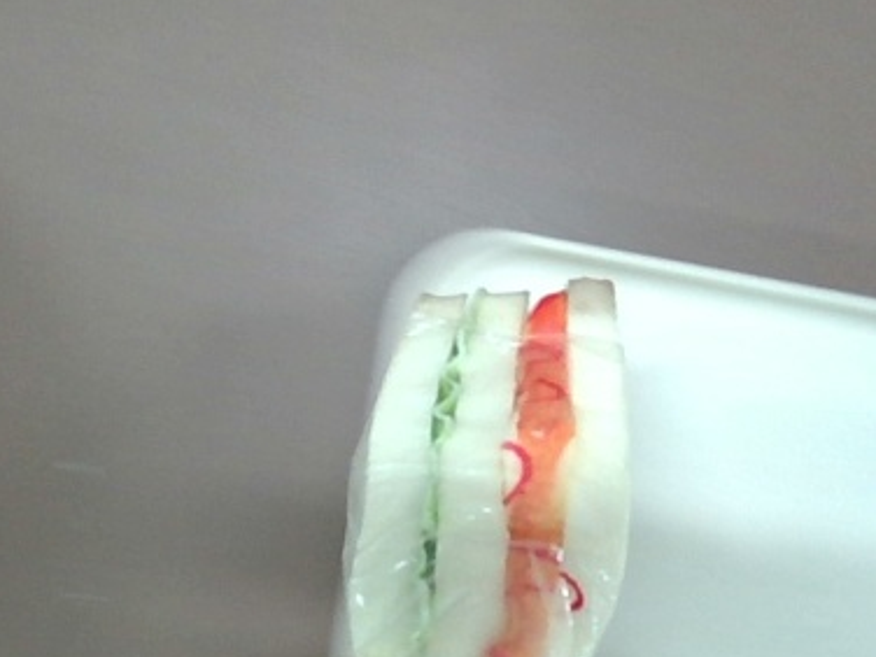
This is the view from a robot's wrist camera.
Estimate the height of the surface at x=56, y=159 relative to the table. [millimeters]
About 0mm
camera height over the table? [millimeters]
About 297mm
